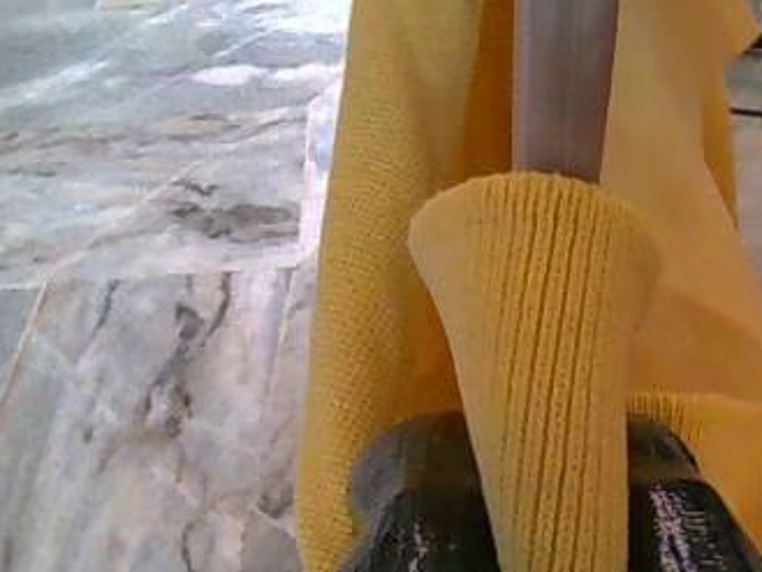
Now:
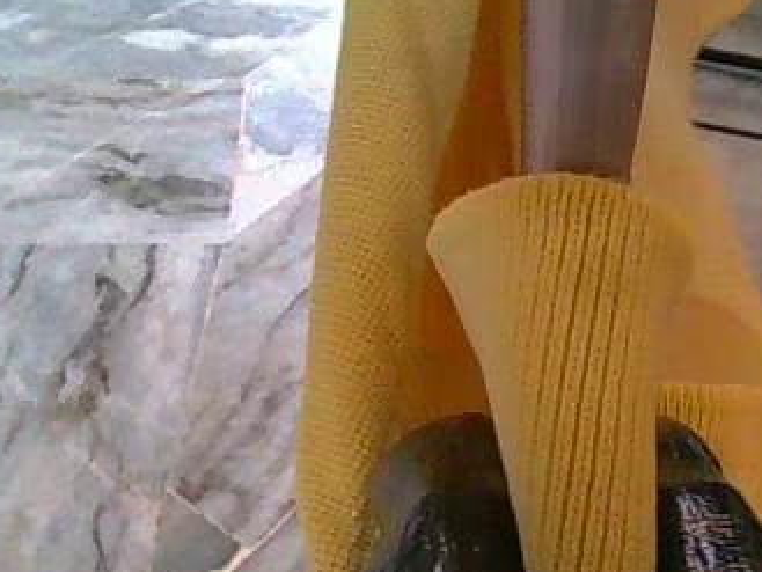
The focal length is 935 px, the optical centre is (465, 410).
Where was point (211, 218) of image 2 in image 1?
[282, 243]
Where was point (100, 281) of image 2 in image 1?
[180, 310]
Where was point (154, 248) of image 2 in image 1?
[228, 276]
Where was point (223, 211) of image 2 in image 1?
[293, 235]
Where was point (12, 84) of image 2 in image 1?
[93, 130]
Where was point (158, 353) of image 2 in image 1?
[237, 375]
